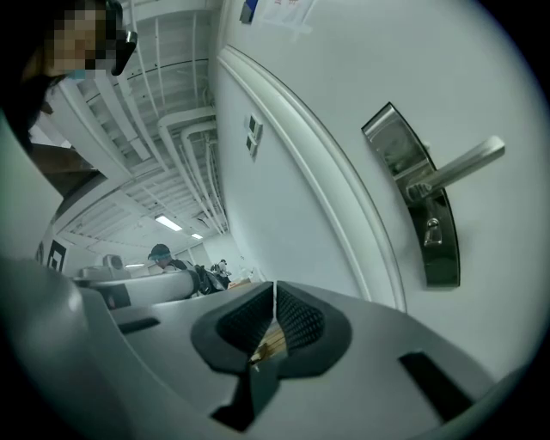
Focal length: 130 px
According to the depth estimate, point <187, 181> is 1.5 m from the camera.
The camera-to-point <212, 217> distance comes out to 3.0 m.
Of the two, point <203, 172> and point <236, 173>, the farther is point <203, 172>.
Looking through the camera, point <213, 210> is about 2.7 m away.
